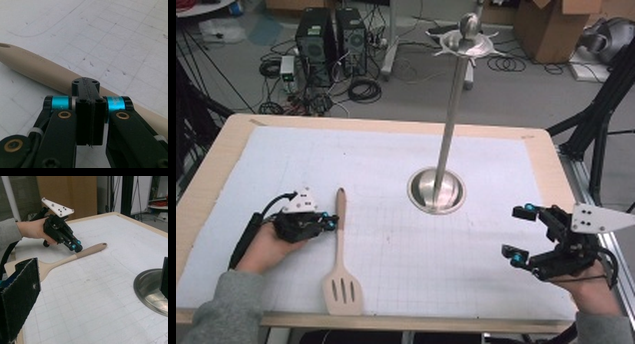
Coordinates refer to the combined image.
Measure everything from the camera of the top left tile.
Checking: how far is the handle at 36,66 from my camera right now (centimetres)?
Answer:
The depth is 10.6 cm.
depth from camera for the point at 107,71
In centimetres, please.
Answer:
I'd estimate 14.0 cm.
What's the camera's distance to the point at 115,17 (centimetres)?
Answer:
The camera is 18.7 cm from the point at 115,17.
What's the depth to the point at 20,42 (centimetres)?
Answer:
Somewhere near 15.4 cm.
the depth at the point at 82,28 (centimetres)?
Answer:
Depth: 17.3 cm.
